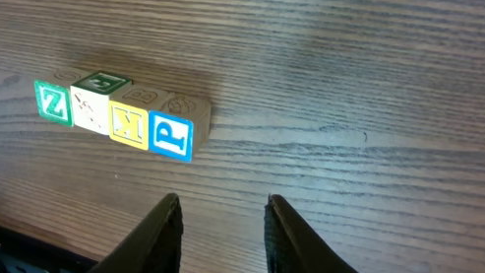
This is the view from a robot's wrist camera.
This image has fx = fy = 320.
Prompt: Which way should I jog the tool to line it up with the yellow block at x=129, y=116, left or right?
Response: left

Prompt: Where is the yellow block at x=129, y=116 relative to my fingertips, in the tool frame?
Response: left by 5.9 centimeters / down by 2.5 centimeters / forward by 10.5 centimeters

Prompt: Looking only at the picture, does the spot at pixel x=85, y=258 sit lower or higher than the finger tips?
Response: lower

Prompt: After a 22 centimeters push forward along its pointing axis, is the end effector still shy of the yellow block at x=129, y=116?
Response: nope

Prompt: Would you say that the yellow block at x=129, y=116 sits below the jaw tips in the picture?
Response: nope

